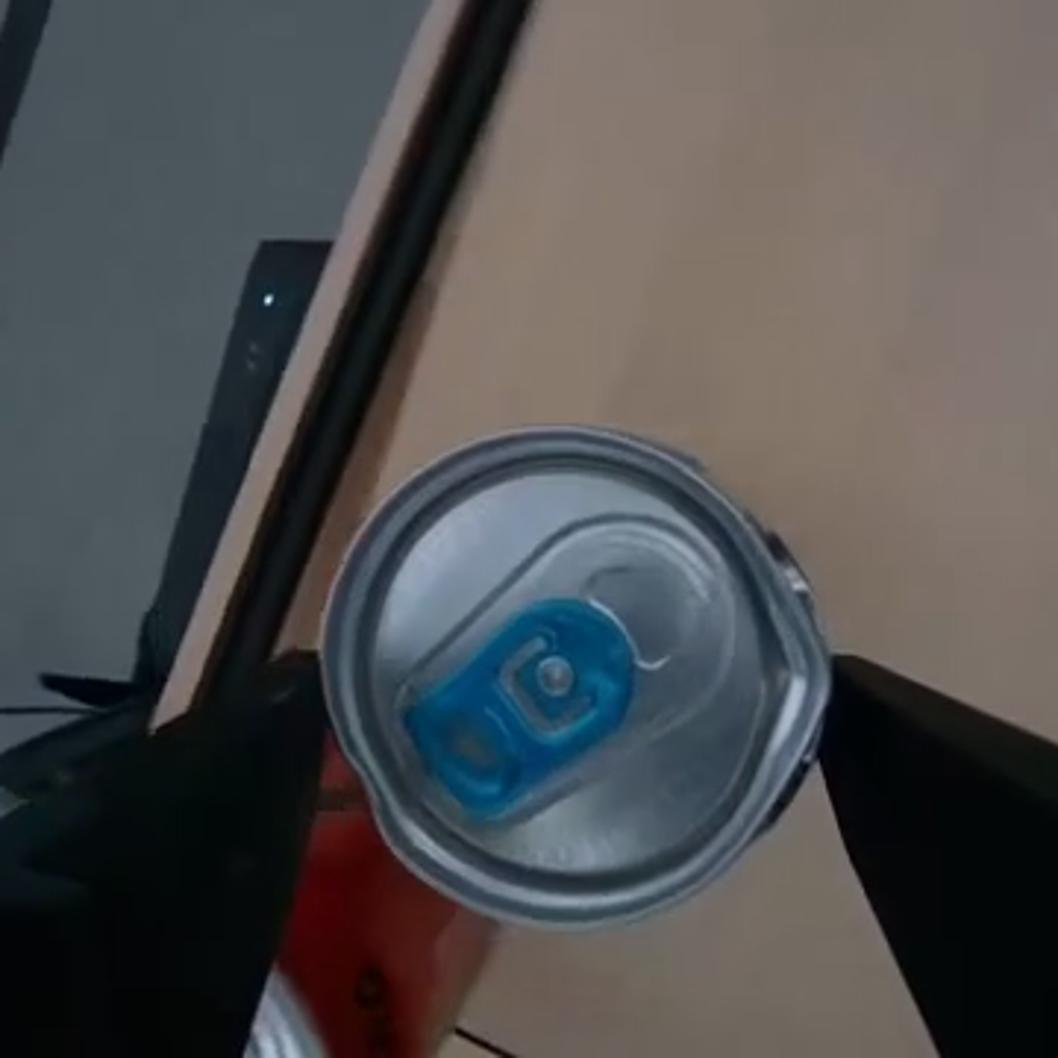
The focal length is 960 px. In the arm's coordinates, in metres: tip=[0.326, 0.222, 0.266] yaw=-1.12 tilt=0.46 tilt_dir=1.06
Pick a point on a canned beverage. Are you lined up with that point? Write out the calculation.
Canned beverage: pixel (568, 677)
Spot straight below the gripper: (579, 702)
Offset right in the picture ~ 0.000 m
Offset up in the picture ~ 0.004 m
Picture right, in the arm's axes = (cos(yaw), sin(yaw)) = (cos(-1.12), sin(-1.12)) = (0.436, -0.900)
Picture up, in the arm's axes = (-sin(yaw), cos(yaw)) = (0.900, 0.436)
Move = offset right * picture right + offset up * picture up = 0.000 * (0.436, -0.900) + 0.004 * (0.900, 0.436) = (0.004, 0.002) m
Goal = tip + move = (0.326, 0.222) + (0.004, 0.002) = (0.330, 0.224) m
Distance to move = sqrt(0.004**2 + 0.002**2) = 0.004 m
Lined up (within 0.02 m)? 0.004 < 0.02, so yes
